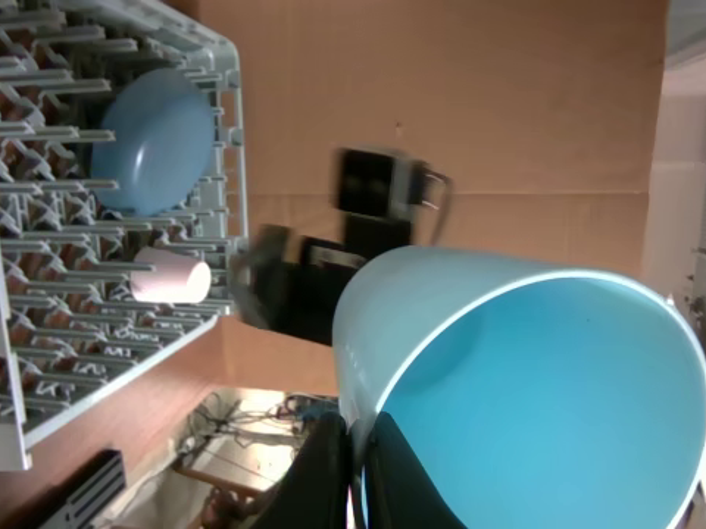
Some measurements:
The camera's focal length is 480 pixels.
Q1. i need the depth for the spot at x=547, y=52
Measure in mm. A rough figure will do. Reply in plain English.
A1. Along the camera's viewing axis, the spot at x=547, y=52 is 746 mm out.

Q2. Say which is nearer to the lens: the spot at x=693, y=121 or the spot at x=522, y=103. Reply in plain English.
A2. Between the spot at x=693, y=121 and the spot at x=522, y=103, the one closer to the camera is the spot at x=522, y=103.

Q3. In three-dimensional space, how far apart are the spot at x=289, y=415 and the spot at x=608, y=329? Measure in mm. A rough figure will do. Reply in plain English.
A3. The straight-line distance between the spot at x=289, y=415 and the spot at x=608, y=329 is 3536 mm.

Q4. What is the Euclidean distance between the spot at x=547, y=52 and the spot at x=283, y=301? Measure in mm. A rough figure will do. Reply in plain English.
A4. The spot at x=547, y=52 and the spot at x=283, y=301 sit about 664 mm from each other.

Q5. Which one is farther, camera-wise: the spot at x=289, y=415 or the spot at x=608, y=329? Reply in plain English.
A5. Of the spot at x=289, y=415 and the spot at x=608, y=329, the camera is farther from the spot at x=289, y=415.

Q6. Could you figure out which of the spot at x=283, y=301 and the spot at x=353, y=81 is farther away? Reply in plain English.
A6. Between the spot at x=283, y=301 and the spot at x=353, y=81, the object deeper in the scene is the spot at x=353, y=81.

